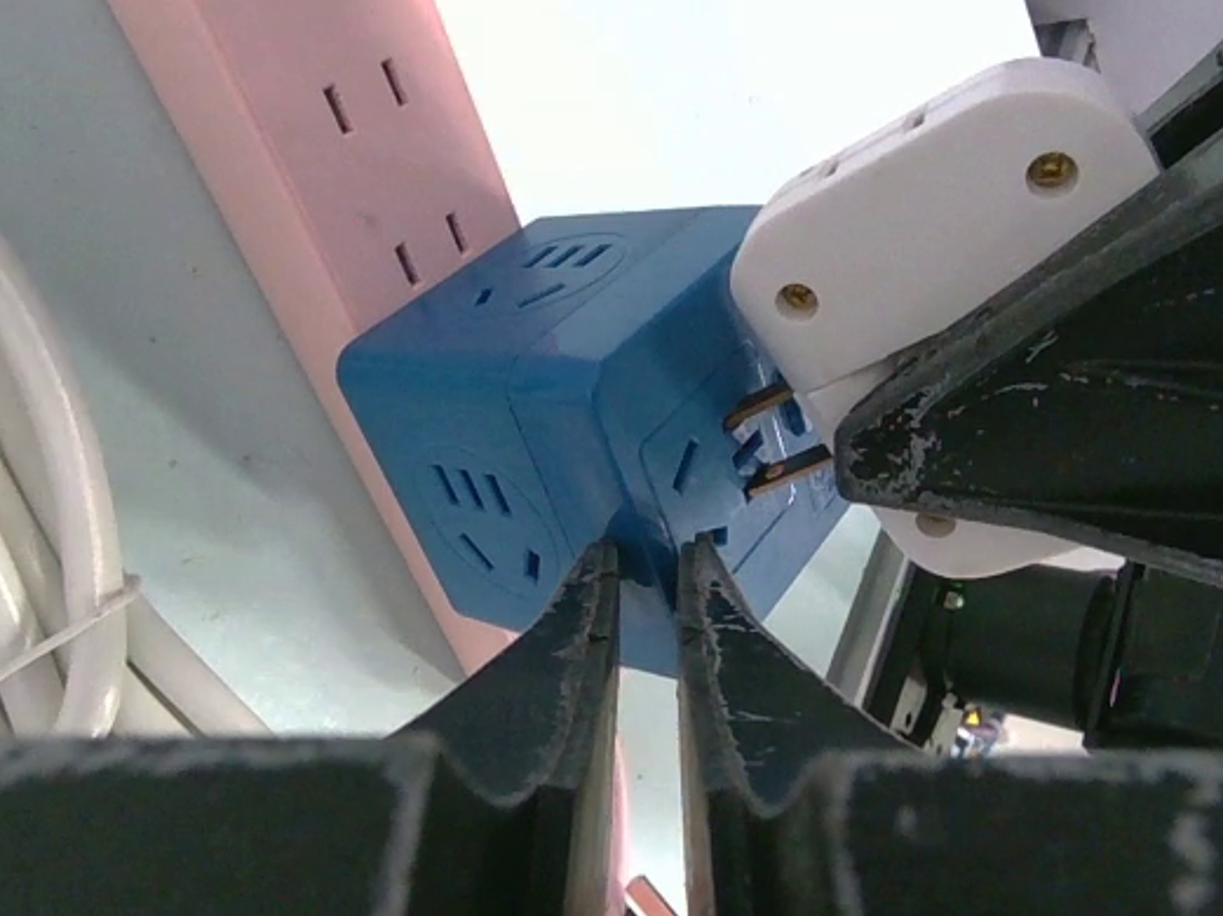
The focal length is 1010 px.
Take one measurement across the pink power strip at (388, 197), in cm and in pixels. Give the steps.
Actual span ≈ 4.7 cm
Edge pixels: (255, 269), (487, 145)
Apparent span = √((487 − 255)² + (269 − 145)²) = 263 px
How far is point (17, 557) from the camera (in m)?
0.133
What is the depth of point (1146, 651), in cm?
34.0
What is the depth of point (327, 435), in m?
0.199
